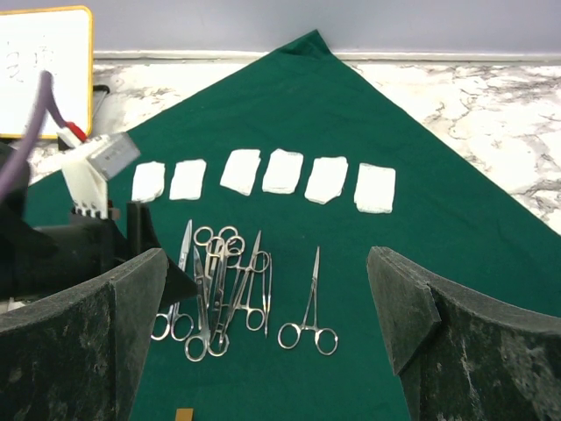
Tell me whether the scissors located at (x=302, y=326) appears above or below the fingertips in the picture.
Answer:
The scissors located at (x=302, y=326) appears below the fingertips in the picture.
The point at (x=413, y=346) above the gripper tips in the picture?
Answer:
No.
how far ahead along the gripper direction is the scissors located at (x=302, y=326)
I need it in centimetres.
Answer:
Close to 6.7 cm.
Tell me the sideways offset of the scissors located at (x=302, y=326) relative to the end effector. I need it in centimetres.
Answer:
Probably 3.1 cm right.
